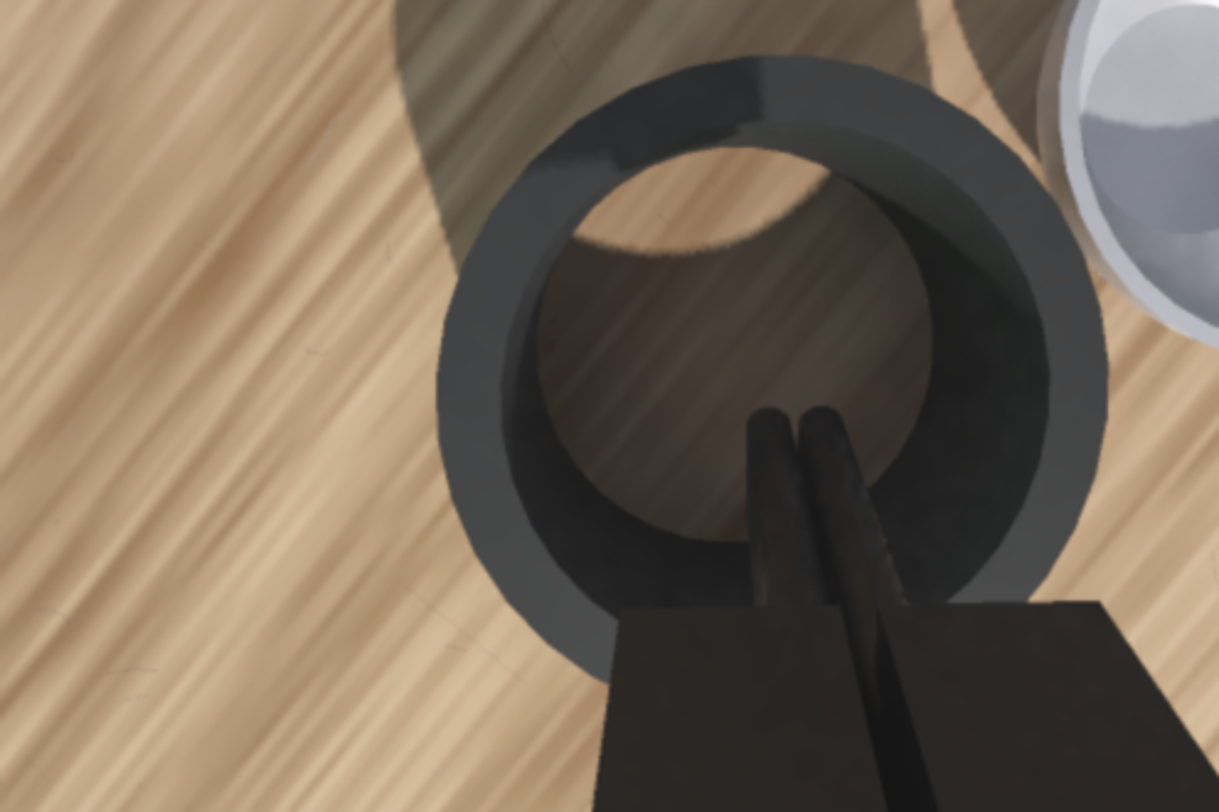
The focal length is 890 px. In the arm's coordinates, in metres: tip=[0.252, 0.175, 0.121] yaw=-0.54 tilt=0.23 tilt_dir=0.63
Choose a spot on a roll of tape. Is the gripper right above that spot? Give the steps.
Roll of tape: at (976, 419)
Spot straight below the gripper: (737, 385)
Gap right in the image ≈ 0.037 m
Gap up in the image ≈ -0.003 m
Image right, in the arm's axes = (cos(yaw), sin(yaw)) = (cos(-0.54), sin(-0.54)) = (0.858, -0.514)
Image up, in the arm's axes = (-sin(yaw), cos(yaw)) = (0.514, 0.858)
Move = gap right * image right + gap up * image up = 0.037 * (0.858, -0.514) + (-0.003) * (0.514, 0.858) = (0.030, -0.022) m
New position = tip + move = (0.252, 0.175) + (0.030, -0.022) = (0.282, 0.153) m
Distance to move = sqrt(0.030^2 + (-0.022)^2) = 0.037 m
Lined up (within 0.02 m)? 0.037 >= 0.02, so no
